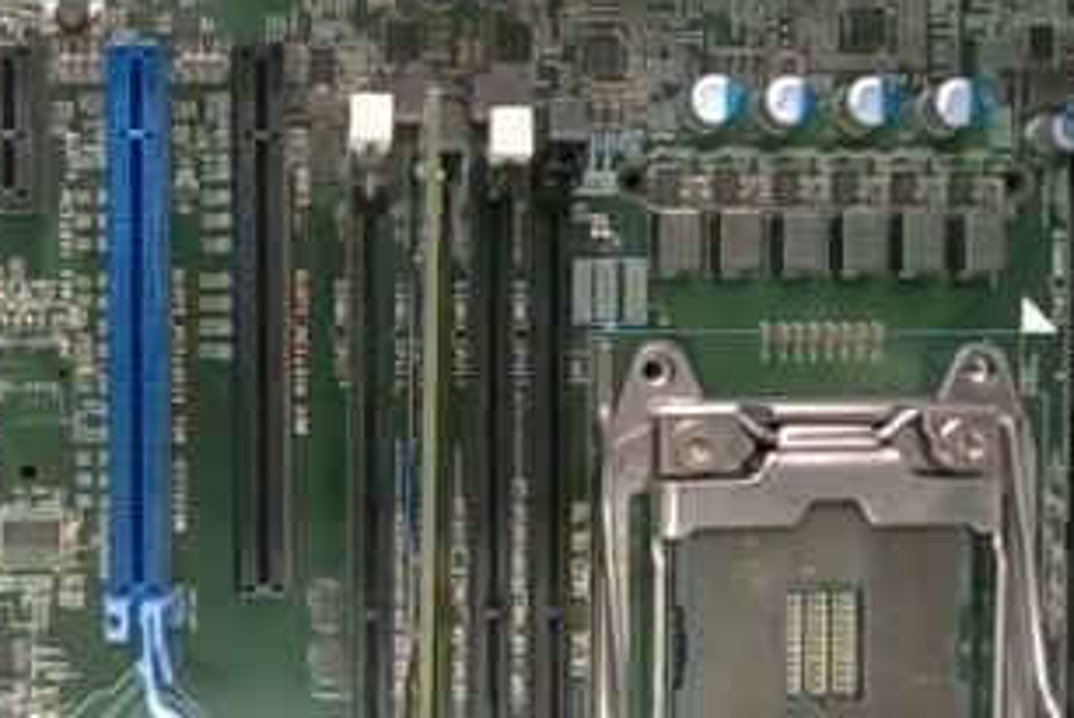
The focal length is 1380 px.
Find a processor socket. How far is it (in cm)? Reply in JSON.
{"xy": [823, 632], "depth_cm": 23.7}
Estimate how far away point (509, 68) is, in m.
0.24
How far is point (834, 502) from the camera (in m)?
0.23
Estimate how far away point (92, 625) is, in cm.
23.6
